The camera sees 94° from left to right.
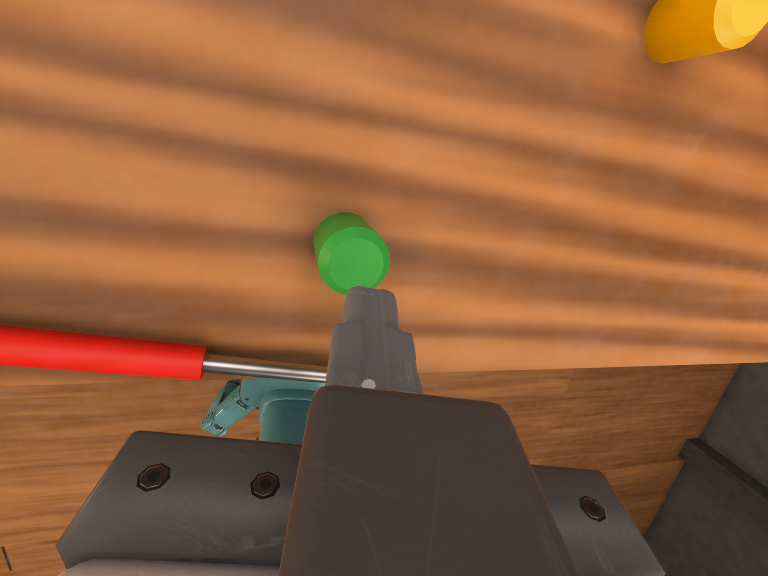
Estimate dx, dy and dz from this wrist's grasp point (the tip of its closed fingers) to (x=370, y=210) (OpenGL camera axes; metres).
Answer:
(-0.001, 0.062, -0.073)

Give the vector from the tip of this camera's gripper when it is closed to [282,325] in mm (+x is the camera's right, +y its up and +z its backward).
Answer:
(-62, -14, -88)

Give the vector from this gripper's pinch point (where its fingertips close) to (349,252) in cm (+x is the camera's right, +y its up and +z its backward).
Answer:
(-1.1, 3.0, -3.1)

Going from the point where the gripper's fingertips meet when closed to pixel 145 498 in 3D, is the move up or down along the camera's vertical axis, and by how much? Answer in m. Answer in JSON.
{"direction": "down", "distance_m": 0.021}

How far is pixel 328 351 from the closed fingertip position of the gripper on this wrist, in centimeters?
11.5

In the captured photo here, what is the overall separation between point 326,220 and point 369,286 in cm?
5.4

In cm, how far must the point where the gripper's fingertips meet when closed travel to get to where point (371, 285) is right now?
4.3

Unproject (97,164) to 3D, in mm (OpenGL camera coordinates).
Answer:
(-150, 64, -188)

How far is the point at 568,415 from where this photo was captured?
167.0 cm

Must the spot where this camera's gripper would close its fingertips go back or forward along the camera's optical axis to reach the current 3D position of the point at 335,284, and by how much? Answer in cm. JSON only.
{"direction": "forward", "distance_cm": 3.7}

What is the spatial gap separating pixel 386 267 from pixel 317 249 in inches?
1.58

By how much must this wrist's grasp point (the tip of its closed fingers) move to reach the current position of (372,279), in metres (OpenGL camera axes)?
(0.001, 0.017, -0.040)

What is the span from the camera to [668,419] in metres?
1.872

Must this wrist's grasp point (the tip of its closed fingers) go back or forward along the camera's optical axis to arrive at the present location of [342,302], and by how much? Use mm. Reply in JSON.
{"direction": "forward", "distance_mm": 92}

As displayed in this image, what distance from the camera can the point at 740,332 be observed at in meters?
0.368

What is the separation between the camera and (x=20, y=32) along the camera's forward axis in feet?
0.533

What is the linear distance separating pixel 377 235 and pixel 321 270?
0.116 ft

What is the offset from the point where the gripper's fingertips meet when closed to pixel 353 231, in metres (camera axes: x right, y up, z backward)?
(-0.009, 0.041, -0.030)

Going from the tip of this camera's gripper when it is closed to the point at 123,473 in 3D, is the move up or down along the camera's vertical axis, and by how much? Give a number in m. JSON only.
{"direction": "down", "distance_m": 0.018}

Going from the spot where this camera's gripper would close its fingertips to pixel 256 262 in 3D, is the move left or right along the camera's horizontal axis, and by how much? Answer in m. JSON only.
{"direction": "left", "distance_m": 0.073}
